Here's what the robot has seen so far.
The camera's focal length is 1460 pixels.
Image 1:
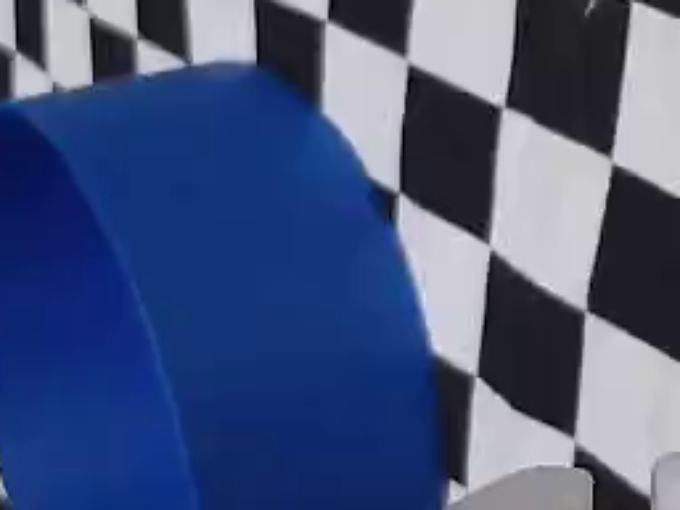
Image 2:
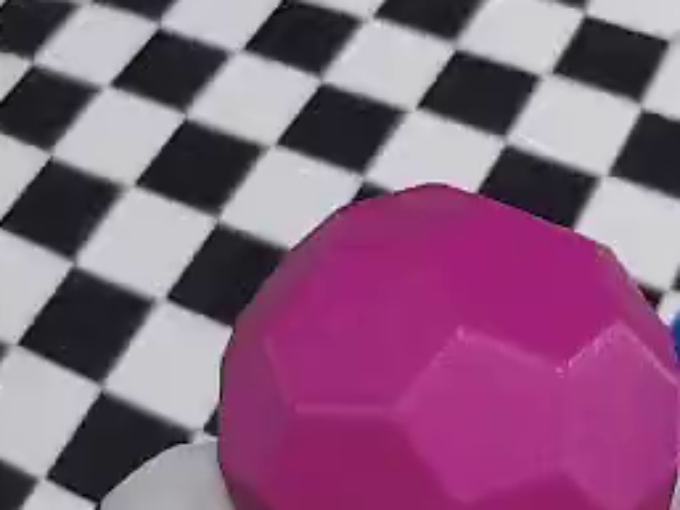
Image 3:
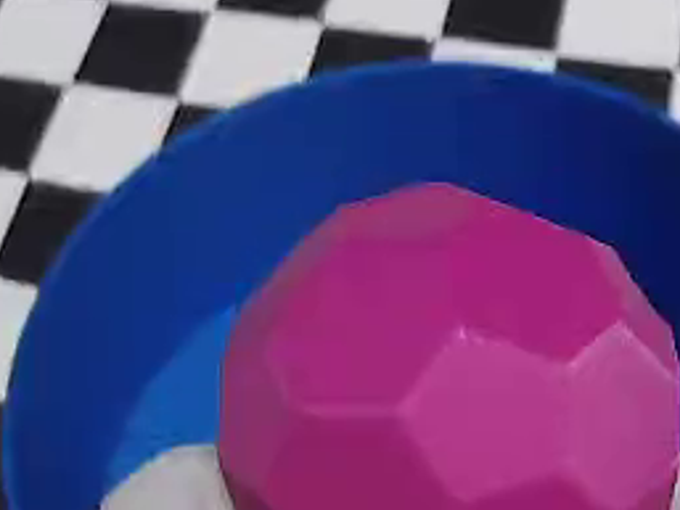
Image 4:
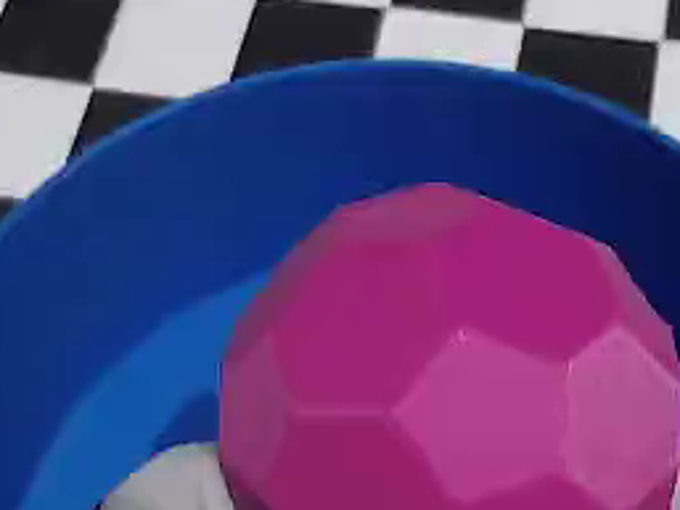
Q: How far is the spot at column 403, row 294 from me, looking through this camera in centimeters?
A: 11
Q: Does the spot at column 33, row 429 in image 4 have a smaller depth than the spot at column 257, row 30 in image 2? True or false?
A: True.
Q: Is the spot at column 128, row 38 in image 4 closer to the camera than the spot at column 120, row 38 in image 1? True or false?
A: True.
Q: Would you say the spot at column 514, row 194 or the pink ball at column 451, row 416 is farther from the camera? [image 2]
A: spot at column 514, row 194
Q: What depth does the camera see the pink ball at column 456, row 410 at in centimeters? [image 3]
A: 11
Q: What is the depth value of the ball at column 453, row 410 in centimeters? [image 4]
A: 11
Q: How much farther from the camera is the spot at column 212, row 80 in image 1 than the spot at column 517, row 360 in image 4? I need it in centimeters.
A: 12
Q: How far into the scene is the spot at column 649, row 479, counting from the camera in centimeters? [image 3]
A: 11
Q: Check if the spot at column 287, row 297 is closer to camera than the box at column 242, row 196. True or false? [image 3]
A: True.
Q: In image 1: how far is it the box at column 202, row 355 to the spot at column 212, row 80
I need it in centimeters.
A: 5
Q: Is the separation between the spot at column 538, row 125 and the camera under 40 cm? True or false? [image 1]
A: True.
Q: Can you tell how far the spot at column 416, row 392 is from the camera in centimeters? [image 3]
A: 11
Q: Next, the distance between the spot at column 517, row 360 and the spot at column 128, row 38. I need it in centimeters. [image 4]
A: 12
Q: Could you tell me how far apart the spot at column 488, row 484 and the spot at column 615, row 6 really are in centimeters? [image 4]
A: 12
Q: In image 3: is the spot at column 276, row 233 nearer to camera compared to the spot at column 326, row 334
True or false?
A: False.
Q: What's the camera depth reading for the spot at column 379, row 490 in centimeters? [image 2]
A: 11
